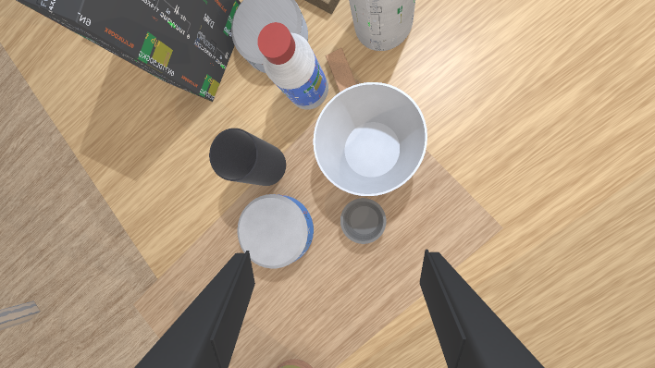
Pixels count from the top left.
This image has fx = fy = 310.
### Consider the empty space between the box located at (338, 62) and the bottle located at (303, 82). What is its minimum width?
0.008m.

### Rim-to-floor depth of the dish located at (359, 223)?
0.016m.

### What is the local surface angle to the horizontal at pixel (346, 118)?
67 deg.

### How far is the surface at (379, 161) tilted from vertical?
90 deg.

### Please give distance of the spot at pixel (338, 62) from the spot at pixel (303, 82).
0.074m.

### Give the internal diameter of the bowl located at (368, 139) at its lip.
0.107m.

